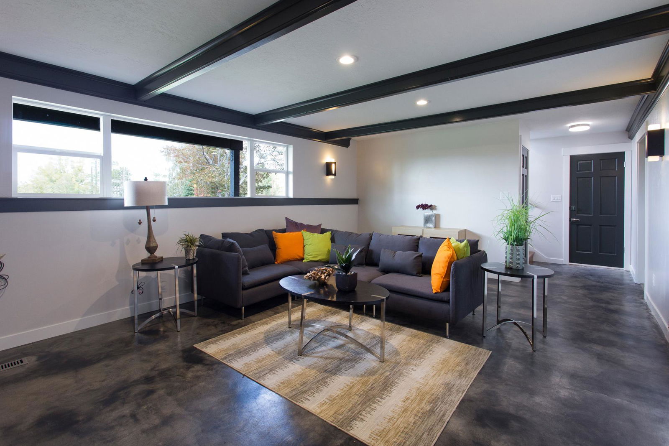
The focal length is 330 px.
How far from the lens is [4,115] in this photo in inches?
113

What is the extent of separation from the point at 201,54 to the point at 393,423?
3083 millimetres

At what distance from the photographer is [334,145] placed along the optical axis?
257 inches

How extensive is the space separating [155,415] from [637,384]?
328 cm

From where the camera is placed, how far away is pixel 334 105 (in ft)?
13.2

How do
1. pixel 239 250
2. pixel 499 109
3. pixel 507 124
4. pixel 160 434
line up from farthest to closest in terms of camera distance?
pixel 507 124 → pixel 499 109 → pixel 239 250 → pixel 160 434

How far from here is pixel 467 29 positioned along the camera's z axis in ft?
7.95

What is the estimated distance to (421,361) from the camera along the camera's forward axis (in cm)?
266

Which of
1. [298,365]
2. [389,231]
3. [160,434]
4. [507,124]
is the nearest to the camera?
[160,434]

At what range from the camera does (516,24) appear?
236 centimetres

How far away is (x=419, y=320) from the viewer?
361 cm

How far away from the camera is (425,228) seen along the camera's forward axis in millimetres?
5809

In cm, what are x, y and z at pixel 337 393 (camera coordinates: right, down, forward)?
(2, 117, 223)

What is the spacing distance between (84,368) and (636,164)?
7.58 m

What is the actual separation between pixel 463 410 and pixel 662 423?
1136 millimetres

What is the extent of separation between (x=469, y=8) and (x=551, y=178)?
5.77m

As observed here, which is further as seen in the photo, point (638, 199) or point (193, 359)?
point (638, 199)

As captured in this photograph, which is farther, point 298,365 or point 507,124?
point 507,124

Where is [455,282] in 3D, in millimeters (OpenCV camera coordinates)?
(1107, 549, 2992)

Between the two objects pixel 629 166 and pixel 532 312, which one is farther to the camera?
pixel 629 166

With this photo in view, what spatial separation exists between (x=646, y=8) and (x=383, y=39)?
174 centimetres

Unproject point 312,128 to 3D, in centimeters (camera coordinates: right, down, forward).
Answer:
(-39, -170, 589)

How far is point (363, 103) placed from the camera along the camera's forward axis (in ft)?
14.1
